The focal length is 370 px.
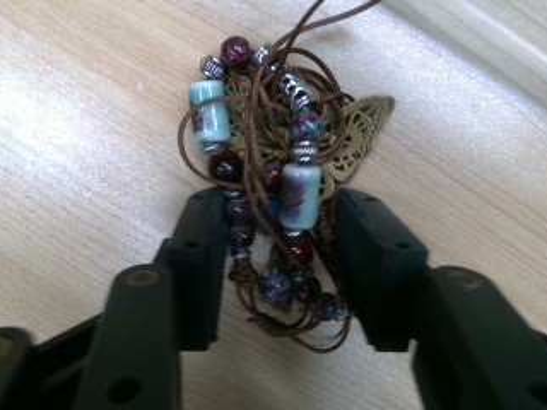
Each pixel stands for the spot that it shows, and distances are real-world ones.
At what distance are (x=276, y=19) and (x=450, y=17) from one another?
4.7cm

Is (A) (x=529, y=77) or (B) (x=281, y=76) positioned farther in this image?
(A) (x=529, y=77)

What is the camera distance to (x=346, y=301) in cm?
8.9

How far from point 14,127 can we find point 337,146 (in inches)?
3.53

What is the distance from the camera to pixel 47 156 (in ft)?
0.332

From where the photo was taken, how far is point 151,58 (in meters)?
0.098

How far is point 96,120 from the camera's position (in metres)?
0.100

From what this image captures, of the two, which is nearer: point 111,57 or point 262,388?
point 111,57

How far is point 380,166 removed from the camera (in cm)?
10.8

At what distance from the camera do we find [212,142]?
86mm

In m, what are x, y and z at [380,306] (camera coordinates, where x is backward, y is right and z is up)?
(-0.073, 0.021, -0.020)

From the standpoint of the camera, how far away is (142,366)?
4.9 cm

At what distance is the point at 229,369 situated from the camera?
0.116m

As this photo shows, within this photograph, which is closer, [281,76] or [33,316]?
[281,76]

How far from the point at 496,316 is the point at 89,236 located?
100mm

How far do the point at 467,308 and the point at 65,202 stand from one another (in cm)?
10.2

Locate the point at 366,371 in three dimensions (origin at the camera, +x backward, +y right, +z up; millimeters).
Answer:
(-119, 29, -53)

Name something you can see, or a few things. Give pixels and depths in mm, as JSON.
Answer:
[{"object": "wooden table", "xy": [17, 154], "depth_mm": 101}, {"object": "brass butterfly charm", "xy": [363, 128], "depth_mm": 103}]
